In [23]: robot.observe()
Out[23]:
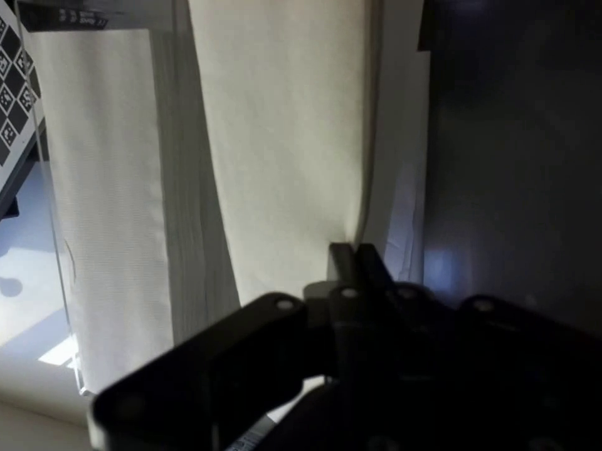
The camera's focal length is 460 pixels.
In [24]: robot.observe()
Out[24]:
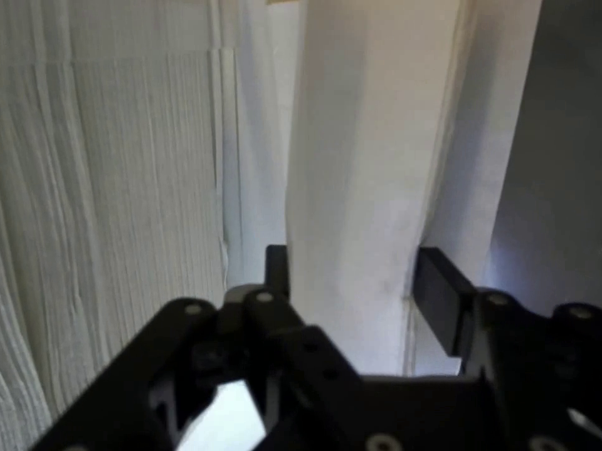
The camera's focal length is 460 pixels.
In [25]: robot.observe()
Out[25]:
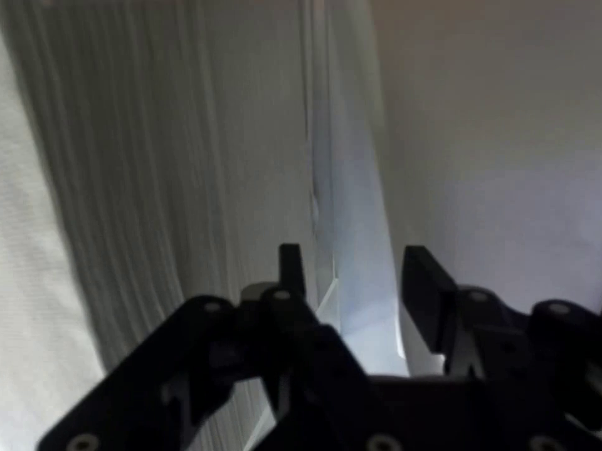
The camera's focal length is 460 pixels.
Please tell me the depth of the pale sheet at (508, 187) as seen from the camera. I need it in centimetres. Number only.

23.5

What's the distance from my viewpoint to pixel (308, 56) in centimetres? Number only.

23.5

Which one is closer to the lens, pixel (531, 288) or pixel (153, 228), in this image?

pixel (153, 228)

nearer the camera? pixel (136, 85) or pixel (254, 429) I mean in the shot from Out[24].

pixel (136, 85)

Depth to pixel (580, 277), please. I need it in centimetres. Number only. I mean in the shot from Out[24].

39.4

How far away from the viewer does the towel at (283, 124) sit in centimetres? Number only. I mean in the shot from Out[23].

16.3

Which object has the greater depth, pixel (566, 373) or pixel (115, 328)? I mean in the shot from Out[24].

pixel (115, 328)

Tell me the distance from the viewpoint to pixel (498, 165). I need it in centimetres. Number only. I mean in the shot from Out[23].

51.0

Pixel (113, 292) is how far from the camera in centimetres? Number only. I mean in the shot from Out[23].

27.6

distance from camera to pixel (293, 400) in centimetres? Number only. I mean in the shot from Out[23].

12.3

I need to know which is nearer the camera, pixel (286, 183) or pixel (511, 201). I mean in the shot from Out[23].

pixel (286, 183)

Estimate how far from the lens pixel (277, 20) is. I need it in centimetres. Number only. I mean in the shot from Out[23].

15.0

